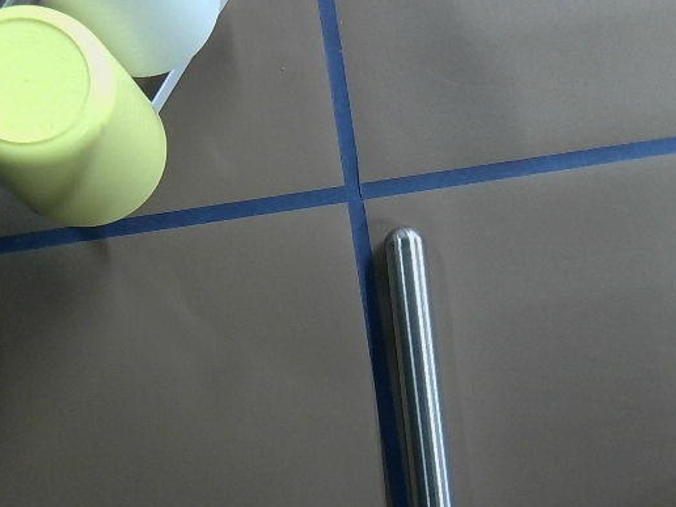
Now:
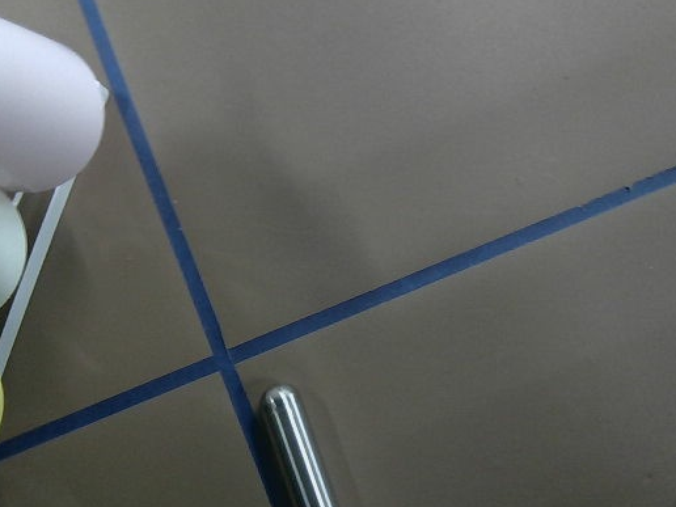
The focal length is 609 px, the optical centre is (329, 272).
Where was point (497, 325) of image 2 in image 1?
[628, 224]
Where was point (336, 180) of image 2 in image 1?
[508, 40]
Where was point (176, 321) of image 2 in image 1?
[316, 143]
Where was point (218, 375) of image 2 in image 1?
[345, 206]
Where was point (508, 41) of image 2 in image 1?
out of view
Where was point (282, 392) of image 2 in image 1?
[410, 233]
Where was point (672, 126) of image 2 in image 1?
out of view
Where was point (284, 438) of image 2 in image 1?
[403, 277]
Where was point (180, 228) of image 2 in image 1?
[340, 51]
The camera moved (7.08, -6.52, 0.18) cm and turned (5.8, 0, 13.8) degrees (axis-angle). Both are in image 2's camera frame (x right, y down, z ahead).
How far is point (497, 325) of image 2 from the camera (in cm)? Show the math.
In image 1: (628, 224)
Lens distortion: small
With the camera's turn undone = (628, 224) rotated by (-5.8, 0, -13.8) degrees = (613, 216)
Parallax in x = 613 - 497 = 116 px
Pixels from centre = 613 - 329 = 284 px
Depth = (focal length · move right - pixels from centre · move ahead) / parallax = (609 · 7.08 - 284 · 0.18) / 116 = (4311.72 - 51.12) / 116 = 4260.6 / 116 = 36.7 cm
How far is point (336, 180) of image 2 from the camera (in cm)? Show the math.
In image 1: (508, 40)
Lens distortion: small
With the camera's turn undone = (508, 40) rotated by (-5.8, 0, -13.8) degrees = (451, 73)
Parallax in x = 451 - 336 = 115 px
Pixels from centre = 451 - 329 = 122 px
Depth = (focal length · move right - pixels from centre · move ahead) / parallax = (609 · 7.08 - 122 · 0.18) / 115 = (4311.72 - 21.96) / 115 = 4289.76 / 115 = 37.3 cm
